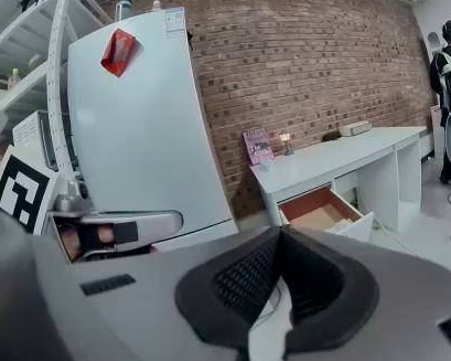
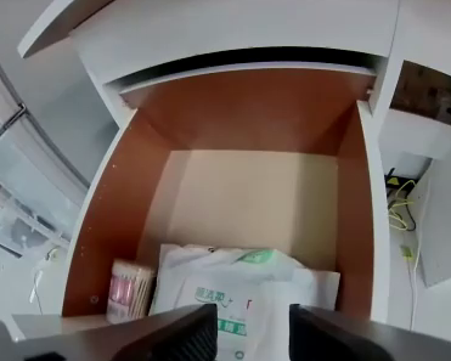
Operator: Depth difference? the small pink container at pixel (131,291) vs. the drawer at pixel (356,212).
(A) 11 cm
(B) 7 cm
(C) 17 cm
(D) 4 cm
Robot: D
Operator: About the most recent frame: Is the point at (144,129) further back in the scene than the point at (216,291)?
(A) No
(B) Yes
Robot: B
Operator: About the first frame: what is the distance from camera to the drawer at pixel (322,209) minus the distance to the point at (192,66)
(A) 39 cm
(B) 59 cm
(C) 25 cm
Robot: C
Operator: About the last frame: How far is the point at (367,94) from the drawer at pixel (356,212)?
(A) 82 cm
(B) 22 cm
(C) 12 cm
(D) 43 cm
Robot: C
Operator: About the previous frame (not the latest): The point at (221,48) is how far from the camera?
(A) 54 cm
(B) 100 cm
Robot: B
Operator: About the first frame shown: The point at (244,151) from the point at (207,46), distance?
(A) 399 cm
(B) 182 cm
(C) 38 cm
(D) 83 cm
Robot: D
